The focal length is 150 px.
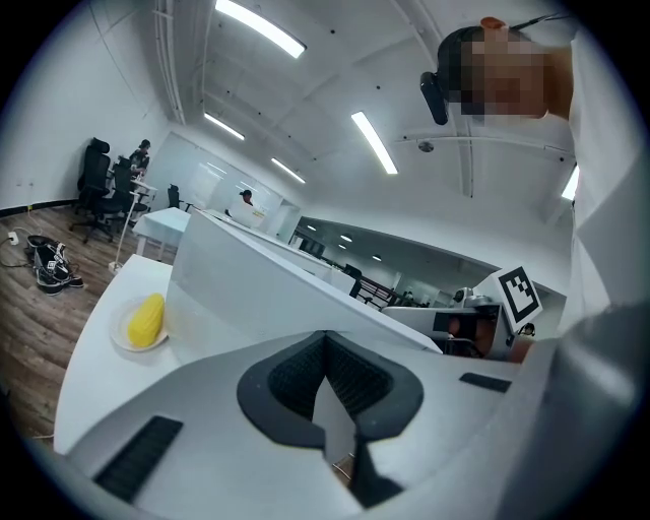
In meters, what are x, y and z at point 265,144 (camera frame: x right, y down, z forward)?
(-2.052, -3.998, 4.523)

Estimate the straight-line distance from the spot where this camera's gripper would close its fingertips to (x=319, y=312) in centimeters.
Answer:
1.7

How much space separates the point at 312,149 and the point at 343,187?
156.6cm

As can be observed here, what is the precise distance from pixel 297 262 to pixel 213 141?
235.08 inches

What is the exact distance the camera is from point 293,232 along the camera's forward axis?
5741mm

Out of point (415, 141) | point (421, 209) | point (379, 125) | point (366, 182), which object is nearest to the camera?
point (415, 141)

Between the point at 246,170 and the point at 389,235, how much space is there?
16.210ft

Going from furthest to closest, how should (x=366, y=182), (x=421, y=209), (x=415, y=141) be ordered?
(x=366, y=182) > (x=421, y=209) > (x=415, y=141)

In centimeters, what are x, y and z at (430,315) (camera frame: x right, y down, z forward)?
(12.0, 6.5, 14.8)

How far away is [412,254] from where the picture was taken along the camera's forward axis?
17.554 ft

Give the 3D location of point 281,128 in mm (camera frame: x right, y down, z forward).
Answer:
(-1244, -3847, 3690)

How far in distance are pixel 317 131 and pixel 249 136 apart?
262.8 centimetres

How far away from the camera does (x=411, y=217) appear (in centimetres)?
319.9

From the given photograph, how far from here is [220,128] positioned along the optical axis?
3.522 m

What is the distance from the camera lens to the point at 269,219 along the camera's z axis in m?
5.476

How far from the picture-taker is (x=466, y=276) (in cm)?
447.9

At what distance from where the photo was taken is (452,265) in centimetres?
479.1

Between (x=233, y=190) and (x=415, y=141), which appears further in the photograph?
(x=233, y=190)

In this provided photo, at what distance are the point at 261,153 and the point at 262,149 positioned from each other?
0.506ft

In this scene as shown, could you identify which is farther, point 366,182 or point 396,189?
point 366,182

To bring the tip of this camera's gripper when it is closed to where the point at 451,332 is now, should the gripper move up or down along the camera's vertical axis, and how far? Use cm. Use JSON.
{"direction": "down", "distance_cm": 3.0}

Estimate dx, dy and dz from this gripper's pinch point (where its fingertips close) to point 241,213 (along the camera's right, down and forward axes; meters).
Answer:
(-0.199, -0.156, 0.215)

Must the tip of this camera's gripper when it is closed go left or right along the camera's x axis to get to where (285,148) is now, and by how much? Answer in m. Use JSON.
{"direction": "left", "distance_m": 1.223}

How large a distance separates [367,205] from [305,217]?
2.593m

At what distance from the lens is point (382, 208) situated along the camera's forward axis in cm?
374.2

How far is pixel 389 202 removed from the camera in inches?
143.48
